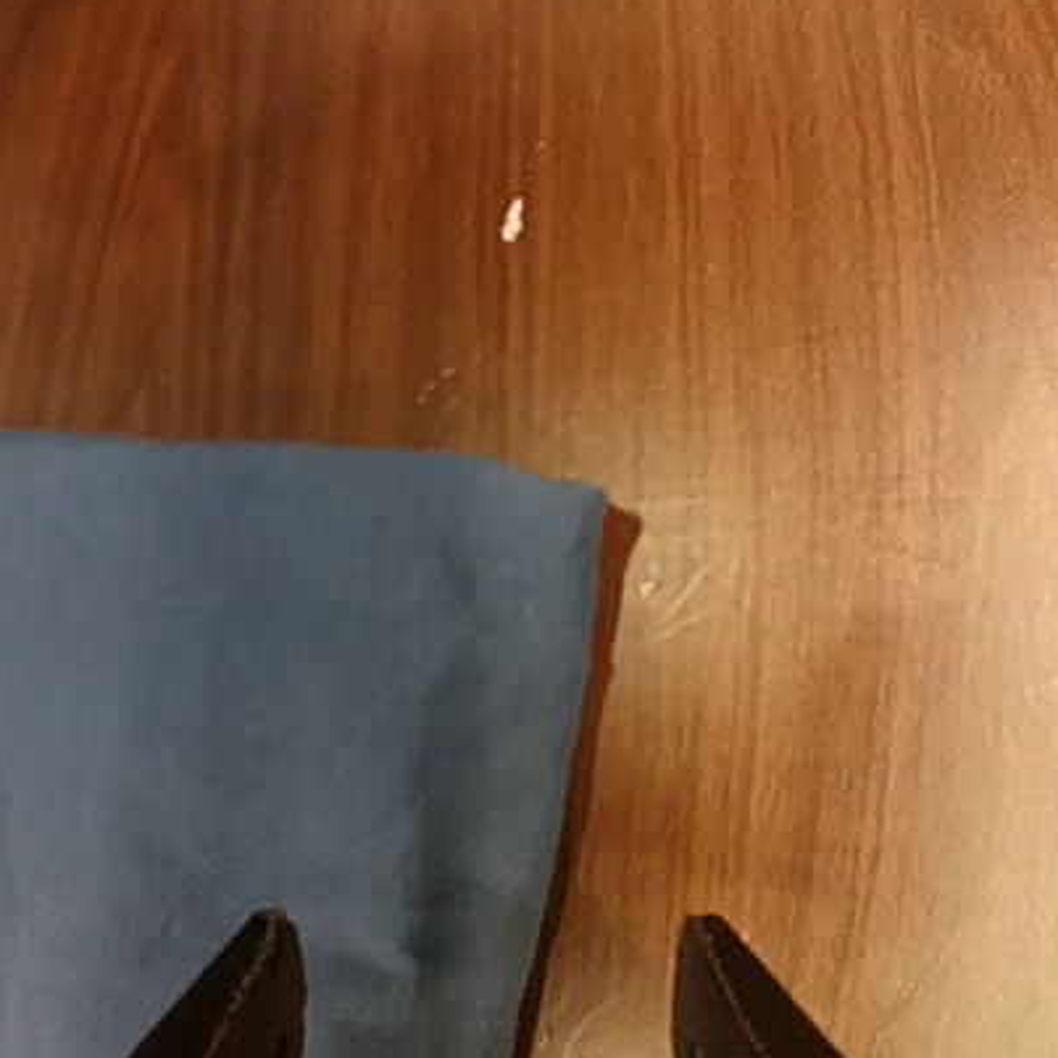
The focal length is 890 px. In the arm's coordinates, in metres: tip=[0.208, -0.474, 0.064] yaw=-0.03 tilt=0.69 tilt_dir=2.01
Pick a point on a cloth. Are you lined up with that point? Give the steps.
Cloth: pixel (119, 696)
Spot straight below the gripper: (603, 855)
Gap right in the image ≈ -0.087 m
Gap up in the image ≈ 0.026 m
Image right, in the arm's axes = (cos(yaw), sin(yaw)) = (cos(-0.03), sin(-0.03)) = (1.000, -0.030)
Image up, in the arm's axes = (-sin(yaw), cos(yaw)) = (0.030, 1.000)
Move = gap right × image right + gap up × image up = -0.087 × (1.000, -0.030) + 0.026 × (0.030, 1.000) = (-0.086, 0.029) m
Target = tip + move = (0.208, -0.474) + (-0.086, 0.029) = (0.122, -0.445) m
Distance to move = √((-0.086)² + 0.029²) = 0.091 m
Lined up (within 0.02 m)? 0.091 ≥ 0.02, so no
